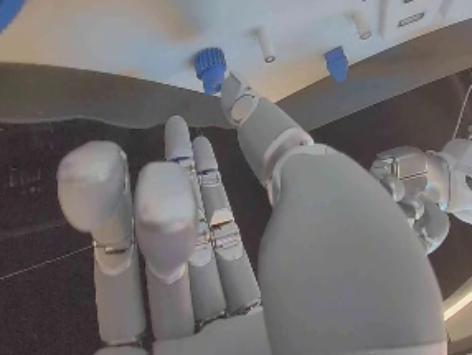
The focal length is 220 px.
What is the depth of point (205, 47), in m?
0.139
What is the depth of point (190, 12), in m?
0.104
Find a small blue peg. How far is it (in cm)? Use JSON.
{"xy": [210, 66], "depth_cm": 14.0}
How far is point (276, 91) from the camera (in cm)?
27.4
